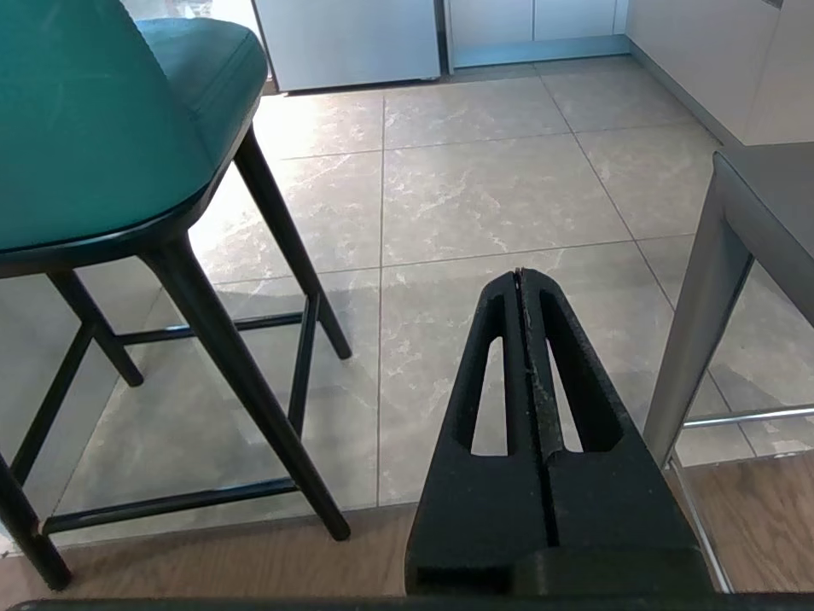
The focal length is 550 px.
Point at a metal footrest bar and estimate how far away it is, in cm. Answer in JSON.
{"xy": [168, 504], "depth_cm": 71.7}
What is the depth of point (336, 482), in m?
0.876
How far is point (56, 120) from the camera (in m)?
0.364
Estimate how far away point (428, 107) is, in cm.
192.6
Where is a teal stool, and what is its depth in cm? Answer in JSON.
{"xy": [92, 105], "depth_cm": 37.2}
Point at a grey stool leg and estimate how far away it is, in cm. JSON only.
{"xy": [171, 261], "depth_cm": 50.9}
